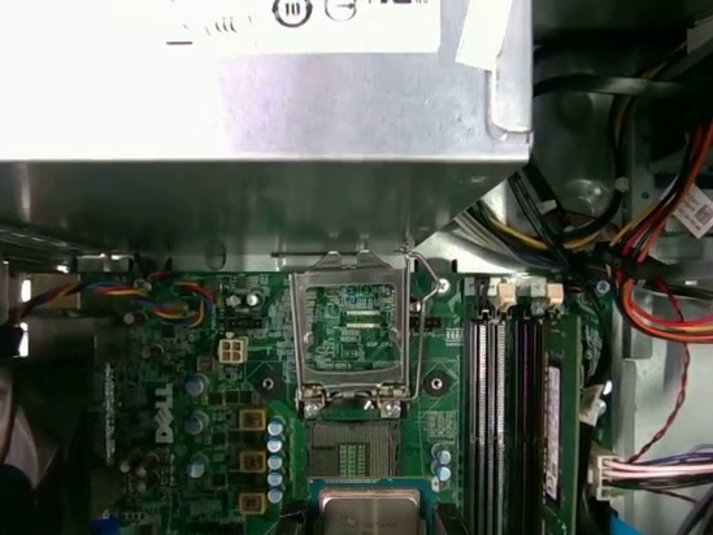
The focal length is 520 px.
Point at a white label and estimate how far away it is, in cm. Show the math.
Position in the image: (221, 26)
Edge pixels: (168, 27), (439, 27)
Span in pixels = 439 - 168 = 271 px
Real span ≈ 4.6 cm
Distance = focal length × real span / span in pixels = 520 × 4.6 / 271 = 8.8 cm
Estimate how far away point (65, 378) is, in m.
0.166
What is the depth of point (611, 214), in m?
0.213
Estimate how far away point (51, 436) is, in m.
0.163
